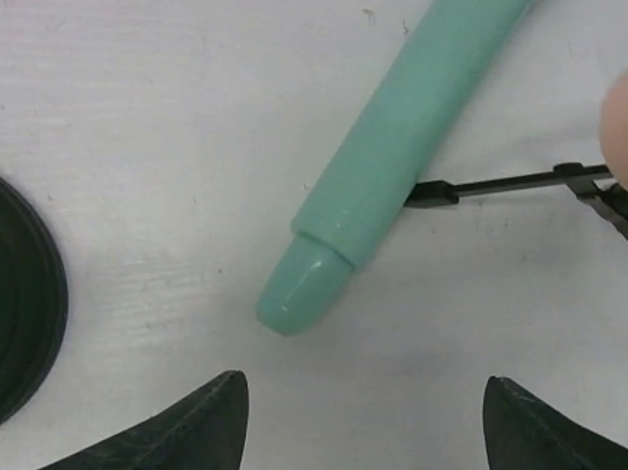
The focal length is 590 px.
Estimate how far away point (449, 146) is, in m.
0.255
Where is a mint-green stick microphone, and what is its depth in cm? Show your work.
Position in the image: (354, 203)
Edge pixels: (366, 105), (435, 152)
Span in the image = sqrt((435 - 366)^2 + (152 - 105)^2) = 83 px
Actual span ≈ 3.2 cm
Depth = focal length * actual span / span in the image = 590 * 3.2 / 83 = 22.7 cm
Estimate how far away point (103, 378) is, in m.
0.218
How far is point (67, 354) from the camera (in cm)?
21.5
